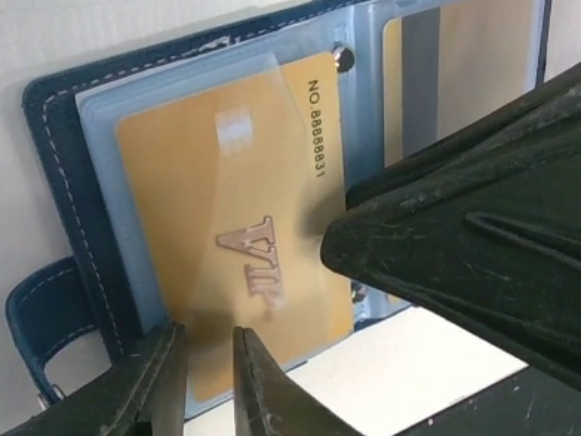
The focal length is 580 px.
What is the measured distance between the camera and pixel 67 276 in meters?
0.127

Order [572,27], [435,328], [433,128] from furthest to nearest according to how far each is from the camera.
[435,328] > [572,27] > [433,128]

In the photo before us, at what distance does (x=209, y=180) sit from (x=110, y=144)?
0.083 feet

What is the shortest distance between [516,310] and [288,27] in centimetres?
8.2

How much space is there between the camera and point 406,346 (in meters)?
0.218

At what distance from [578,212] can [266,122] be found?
69 mm

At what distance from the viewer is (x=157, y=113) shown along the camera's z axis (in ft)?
0.402

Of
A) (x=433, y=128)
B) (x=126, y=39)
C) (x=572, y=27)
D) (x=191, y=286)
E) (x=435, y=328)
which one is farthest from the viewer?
(x=435, y=328)

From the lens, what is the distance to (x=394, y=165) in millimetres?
158

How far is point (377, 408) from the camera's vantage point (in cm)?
22.3

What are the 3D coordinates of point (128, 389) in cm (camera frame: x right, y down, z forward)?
(-2.7, 2.9, 9.3)

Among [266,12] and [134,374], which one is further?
[266,12]

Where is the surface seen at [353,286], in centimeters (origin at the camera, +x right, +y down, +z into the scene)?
(1.9, 2.1, 17.6)

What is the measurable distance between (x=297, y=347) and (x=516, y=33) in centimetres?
11.0

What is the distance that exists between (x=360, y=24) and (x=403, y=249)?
55mm

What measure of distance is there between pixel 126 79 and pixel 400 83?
7.4cm

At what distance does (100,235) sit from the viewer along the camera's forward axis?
126mm

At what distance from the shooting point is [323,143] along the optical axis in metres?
0.151

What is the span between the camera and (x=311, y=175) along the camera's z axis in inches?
5.98

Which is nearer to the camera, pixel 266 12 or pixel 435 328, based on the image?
pixel 266 12

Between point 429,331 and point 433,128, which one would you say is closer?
point 433,128

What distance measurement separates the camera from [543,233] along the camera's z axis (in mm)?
126

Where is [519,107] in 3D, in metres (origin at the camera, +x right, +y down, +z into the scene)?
(0.052, -0.025, 0.143)
